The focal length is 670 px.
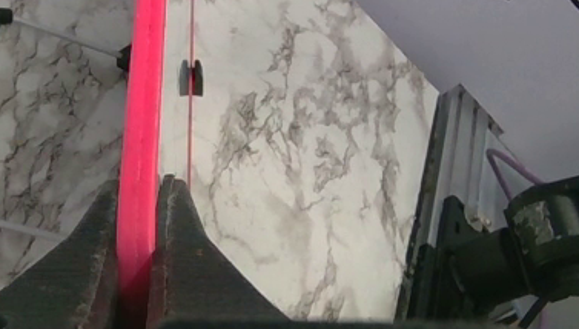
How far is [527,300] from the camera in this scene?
75.2 centimetres

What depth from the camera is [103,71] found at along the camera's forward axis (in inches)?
18.42

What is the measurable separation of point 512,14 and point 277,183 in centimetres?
43.7

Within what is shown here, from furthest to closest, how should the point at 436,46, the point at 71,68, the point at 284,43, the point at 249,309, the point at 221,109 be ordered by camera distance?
1. the point at 436,46
2. the point at 284,43
3. the point at 221,109
4. the point at 71,68
5. the point at 249,309

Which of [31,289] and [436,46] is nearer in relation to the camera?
[31,289]

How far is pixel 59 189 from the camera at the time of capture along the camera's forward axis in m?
0.397

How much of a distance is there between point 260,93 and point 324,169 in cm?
9.1

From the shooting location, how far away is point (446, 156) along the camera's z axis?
2.546 ft

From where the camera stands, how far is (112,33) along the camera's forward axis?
490mm

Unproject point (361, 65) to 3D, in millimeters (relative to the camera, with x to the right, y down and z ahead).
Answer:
(77, -111, 760)

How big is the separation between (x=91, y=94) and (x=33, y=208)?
0.341 ft

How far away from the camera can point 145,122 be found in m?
0.112

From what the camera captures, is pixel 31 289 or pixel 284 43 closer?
pixel 31 289

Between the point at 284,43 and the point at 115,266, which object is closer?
the point at 115,266

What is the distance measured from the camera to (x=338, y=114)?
67.4cm

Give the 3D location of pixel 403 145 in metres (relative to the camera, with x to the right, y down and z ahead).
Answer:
(0.118, -0.022, 0.742)

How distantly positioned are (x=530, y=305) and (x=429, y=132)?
0.208 meters

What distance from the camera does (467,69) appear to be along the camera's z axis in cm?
89.1

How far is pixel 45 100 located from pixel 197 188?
12.9 centimetres

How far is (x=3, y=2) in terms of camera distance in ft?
1.395

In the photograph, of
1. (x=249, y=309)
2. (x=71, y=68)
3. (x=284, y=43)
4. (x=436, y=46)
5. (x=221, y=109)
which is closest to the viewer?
(x=249, y=309)

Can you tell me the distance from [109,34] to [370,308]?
30.5 centimetres

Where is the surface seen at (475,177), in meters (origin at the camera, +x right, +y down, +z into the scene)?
(0.206, 0.013, 0.802)
